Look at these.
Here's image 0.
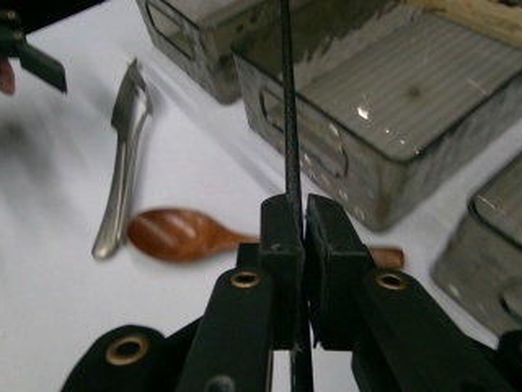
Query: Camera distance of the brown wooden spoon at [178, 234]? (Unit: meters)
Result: 0.239
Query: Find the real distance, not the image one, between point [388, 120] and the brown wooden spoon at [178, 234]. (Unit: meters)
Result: 0.189
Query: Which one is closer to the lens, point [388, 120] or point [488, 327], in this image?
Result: point [488, 327]
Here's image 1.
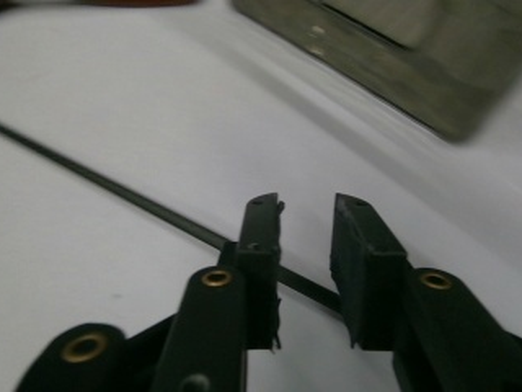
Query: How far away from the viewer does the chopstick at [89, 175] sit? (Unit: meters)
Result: 0.157
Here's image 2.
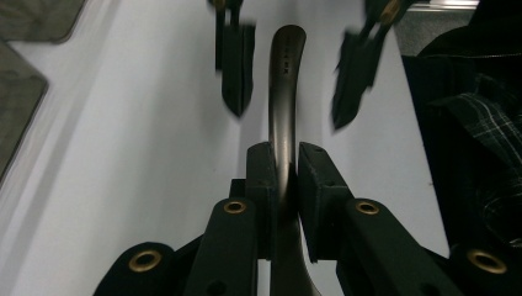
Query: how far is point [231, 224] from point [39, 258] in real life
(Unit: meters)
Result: 0.145
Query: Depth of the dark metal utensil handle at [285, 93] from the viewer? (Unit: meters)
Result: 0.114
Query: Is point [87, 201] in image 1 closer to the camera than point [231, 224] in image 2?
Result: No
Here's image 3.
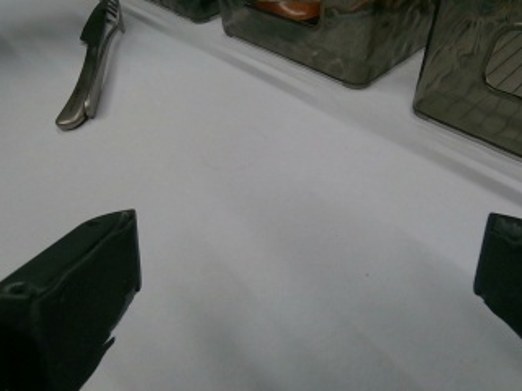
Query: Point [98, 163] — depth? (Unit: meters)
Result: 0.206
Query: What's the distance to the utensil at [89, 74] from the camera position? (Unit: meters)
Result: 0.266
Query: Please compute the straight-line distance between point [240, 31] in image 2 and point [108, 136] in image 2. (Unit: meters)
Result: 0.122
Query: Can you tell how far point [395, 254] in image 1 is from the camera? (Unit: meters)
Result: 0.068
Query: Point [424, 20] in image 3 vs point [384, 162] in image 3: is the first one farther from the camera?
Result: Yes
